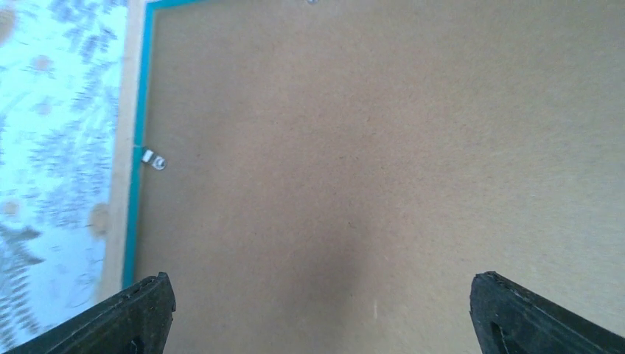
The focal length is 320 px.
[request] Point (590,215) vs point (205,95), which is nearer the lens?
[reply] point (590,215)
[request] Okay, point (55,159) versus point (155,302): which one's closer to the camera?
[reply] point (155,302)
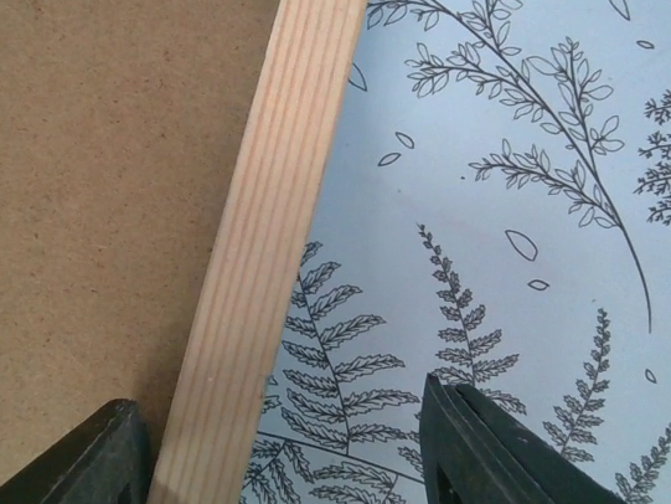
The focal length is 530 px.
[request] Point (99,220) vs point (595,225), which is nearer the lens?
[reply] point (99,220)
